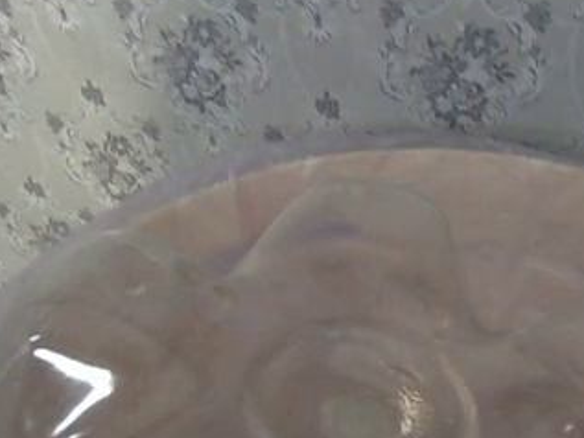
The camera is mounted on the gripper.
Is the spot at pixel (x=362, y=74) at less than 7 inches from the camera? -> no
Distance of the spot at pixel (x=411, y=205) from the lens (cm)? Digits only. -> 26.1
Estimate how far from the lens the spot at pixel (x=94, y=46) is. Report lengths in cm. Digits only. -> 33.3
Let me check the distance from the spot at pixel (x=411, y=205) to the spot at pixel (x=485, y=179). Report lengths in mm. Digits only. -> 28
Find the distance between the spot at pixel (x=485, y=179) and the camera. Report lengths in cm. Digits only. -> 24.9
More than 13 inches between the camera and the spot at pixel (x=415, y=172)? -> no
